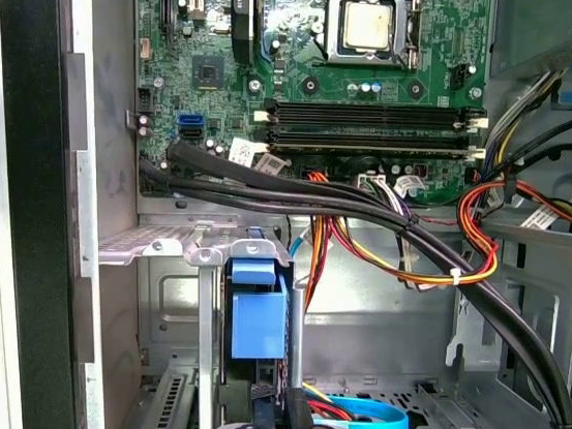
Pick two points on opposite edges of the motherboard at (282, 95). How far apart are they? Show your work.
Actual size ≈ 24.1 cm
Edges: (139, 95), (483, 95)
Size in the image = 483 − 139 = 344 px
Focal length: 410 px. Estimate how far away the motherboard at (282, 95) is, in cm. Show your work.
Distance from the camera = focal length × actual size / size in the image = 410 × 24.1 / 344 = 28.7 cm
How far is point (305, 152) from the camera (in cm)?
27.9
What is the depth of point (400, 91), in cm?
28.8
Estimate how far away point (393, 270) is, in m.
0.229
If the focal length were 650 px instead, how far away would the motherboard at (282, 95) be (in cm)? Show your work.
Distance from the camera = focal length × actual size / size in the image = 650 × 24.1 / 344 = 45.5 cm
